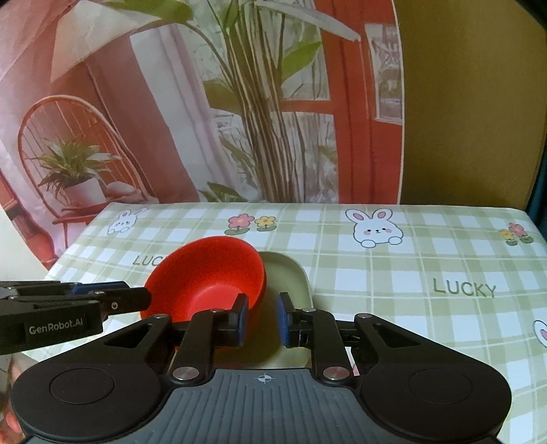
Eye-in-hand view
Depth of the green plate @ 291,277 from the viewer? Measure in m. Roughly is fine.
0.24

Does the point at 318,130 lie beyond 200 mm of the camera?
yes

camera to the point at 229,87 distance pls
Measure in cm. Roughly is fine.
34

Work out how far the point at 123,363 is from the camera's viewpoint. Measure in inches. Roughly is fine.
2

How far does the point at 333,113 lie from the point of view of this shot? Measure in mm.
332

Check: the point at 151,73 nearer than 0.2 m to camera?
no

